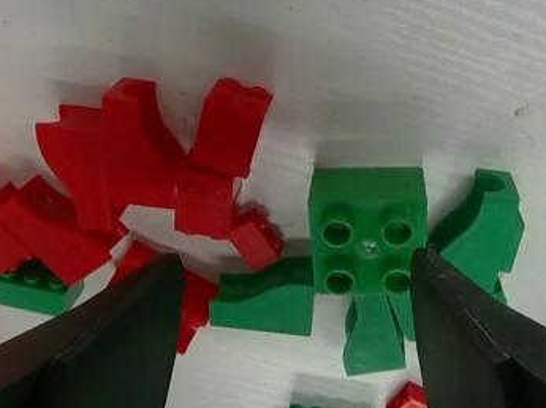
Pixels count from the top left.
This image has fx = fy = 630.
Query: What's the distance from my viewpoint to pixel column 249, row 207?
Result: 19.1 centimeters
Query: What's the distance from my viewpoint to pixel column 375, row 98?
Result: 16.9 centimeters
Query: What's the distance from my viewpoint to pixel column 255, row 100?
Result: 16.2 centimeters
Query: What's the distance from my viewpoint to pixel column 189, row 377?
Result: 23.1 centimeters
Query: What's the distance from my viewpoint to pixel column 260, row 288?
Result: 19.2 centimeters
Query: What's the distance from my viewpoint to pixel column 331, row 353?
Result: 21.6 centimeters
